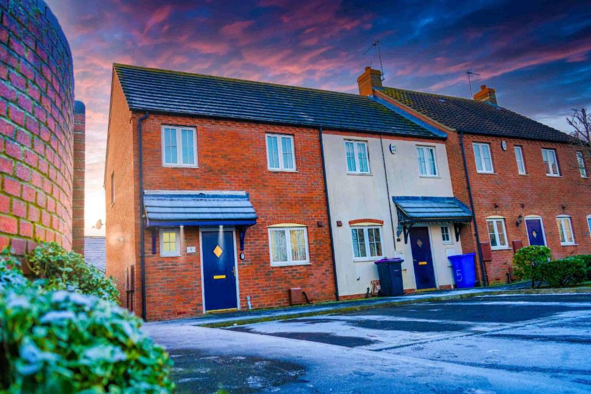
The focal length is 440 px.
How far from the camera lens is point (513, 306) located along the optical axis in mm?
9883

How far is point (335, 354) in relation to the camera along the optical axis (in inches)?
215

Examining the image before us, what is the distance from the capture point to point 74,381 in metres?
1.22

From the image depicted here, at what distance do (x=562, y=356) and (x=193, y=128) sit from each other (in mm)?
12554

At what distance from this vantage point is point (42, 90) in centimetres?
400

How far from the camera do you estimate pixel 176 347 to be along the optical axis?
6660 mm

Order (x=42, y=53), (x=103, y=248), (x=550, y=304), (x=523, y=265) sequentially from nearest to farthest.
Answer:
(x=42, y=53) → (x=550, y=304) → (x=523, y=265) → (x=103, y=248)

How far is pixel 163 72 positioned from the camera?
17688 millimetres

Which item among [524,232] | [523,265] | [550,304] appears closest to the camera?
[550,304]

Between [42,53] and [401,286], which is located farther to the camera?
[401,286]

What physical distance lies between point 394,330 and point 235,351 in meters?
2.88

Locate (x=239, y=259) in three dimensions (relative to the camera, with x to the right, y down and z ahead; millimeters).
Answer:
(-1799, 2013, 14305)

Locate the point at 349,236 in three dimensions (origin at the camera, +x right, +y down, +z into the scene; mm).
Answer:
(2020, 1469, 16578)

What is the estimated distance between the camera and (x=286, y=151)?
16.4 metres

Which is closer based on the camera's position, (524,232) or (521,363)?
(521,363)

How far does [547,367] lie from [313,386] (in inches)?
92.7

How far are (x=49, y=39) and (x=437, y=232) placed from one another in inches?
664

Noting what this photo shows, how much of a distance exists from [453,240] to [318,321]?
11296 millimetres

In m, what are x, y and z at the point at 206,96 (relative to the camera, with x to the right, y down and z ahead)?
(-3.31, -3.75, 16.53)

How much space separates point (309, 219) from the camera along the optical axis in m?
15.9

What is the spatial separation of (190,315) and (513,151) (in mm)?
17226

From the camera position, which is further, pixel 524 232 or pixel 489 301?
pixel 524 232

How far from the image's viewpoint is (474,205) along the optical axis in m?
19.2
